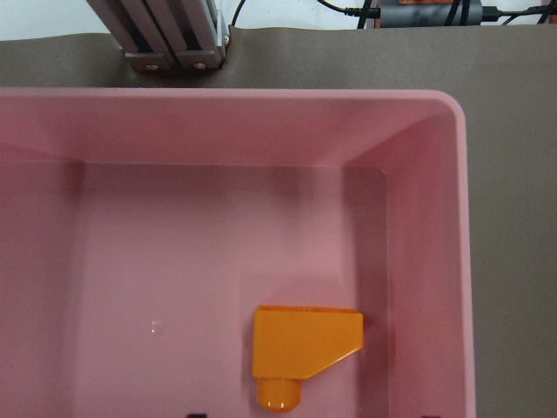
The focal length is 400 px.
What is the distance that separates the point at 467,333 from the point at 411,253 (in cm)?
7.0

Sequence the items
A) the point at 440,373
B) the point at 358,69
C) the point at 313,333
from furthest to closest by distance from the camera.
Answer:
the point at 358,69
the point at 313,333
the point at 440,373

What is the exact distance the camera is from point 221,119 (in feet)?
0.674

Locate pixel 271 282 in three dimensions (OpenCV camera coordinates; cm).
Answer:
(-0.6, 5.0, 26.6)

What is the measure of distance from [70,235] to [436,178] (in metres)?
0.235

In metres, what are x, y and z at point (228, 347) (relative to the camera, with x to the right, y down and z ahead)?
(-0.033, 0.091, 0.261)

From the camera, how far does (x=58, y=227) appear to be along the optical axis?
0.276m

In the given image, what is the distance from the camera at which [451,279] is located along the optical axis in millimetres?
176

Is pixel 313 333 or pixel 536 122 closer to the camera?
pixel 313 333

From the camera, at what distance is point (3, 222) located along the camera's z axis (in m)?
0.277

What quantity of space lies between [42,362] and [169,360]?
8.4cm

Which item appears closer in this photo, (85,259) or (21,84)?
(85,259)

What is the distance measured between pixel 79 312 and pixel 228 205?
4.77 inches

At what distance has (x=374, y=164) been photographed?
268 mm

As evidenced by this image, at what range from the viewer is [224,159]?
0.885 feet

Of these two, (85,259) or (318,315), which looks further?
(85,259)

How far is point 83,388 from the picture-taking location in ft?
0.853

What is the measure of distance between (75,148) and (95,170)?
0.028 meters

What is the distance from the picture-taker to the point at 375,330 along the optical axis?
10.24 inches

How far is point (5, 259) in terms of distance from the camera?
10.76 inches

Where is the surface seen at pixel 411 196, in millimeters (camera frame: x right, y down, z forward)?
(75, -6, 231)

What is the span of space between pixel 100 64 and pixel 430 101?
235mm

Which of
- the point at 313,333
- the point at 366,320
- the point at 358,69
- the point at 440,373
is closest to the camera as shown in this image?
the point at 440,373
